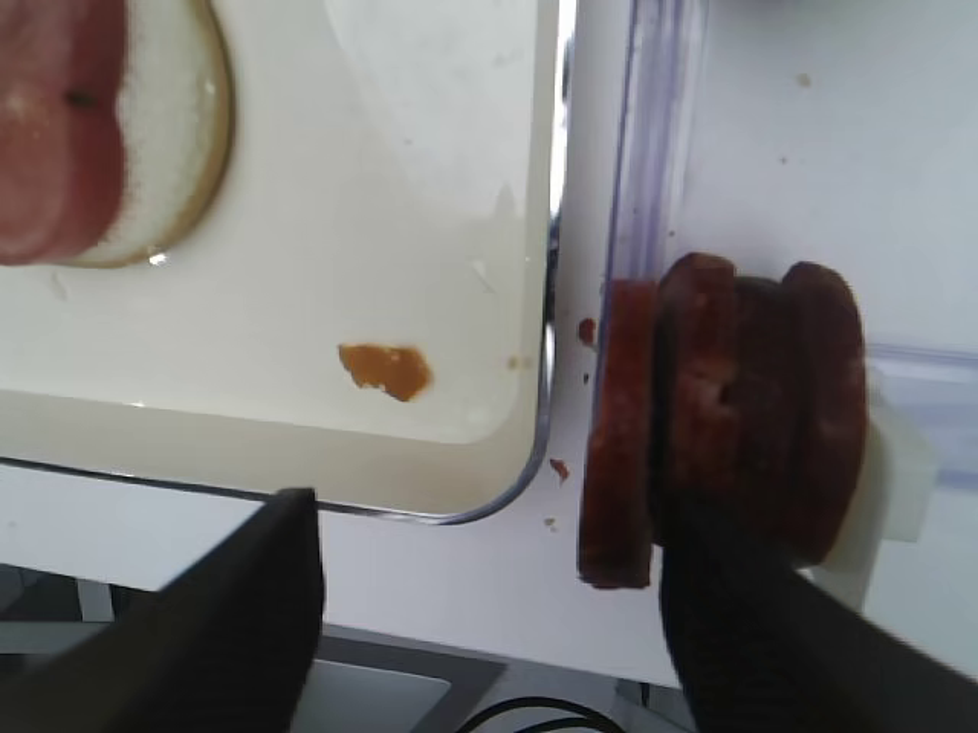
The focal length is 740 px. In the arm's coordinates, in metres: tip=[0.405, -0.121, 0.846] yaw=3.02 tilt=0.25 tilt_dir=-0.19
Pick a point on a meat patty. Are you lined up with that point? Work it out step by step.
Meat patty: at (63, 49)
Where the gripper would land: (552, 400)
Gap right in the image: about -0.110 m
Gap up in the image: about 0.074 m
Image right, in the arm's axes = (cos(yaw), sin(yaw)) = (cos(3.02), sin(3.02)) = (-0.993, 0.121)
Image up, in the arm's axes = (-sin(yaw), cos(yaw)) = (-0.121, -0.993)
Move = gap right * image right + gap up * image up = -0.110 * (-0.993, 0.121) + 0.074 * (-0.121, -0.993) = (0.100, -0.087) m
Goal = tip + move = (0.405, -0.121) + (0.100, -0.087) = (0.505, -0.208) m
Distance to move = sqrt(0.100^2 + (-0.087)^2) = 0.133 m
Lined up (within 0.02 m)? 0.133 >= 0.02, so no
